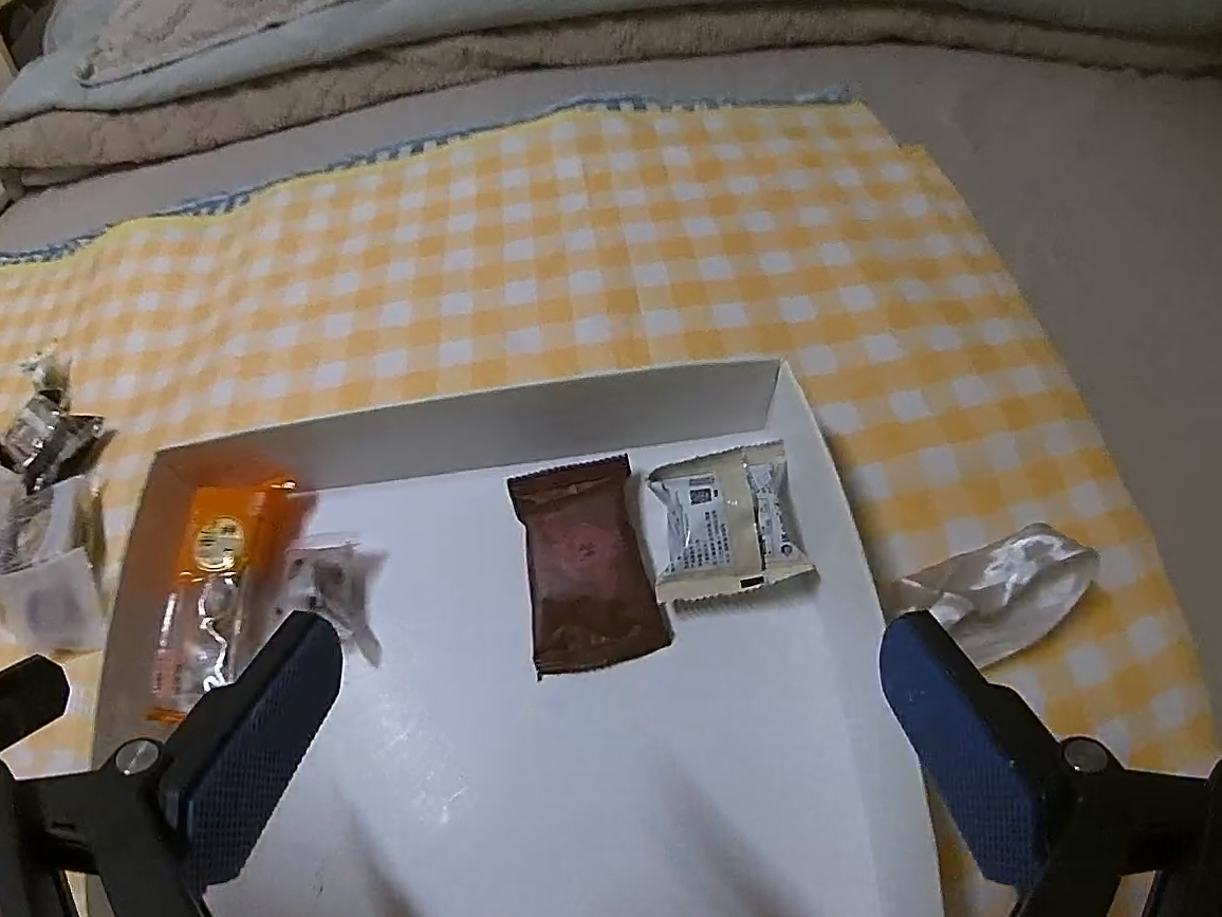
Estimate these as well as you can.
How far does the white box located at [634, 873] lie from the point of view of this shot?
[A] 0.362 metres [B] 0.195 metres
[B]
Grasp planning: width of the brown wrapper located at [594, 601]?
[A] 0.017 metres [B] 0.029 metres [C] 0.047 metres [D] 0.011 metres
[C]
i need the depth for the brown wrapper located at [594, 601]
[A] 0.383 metres [B] 0.250 metres
[B]
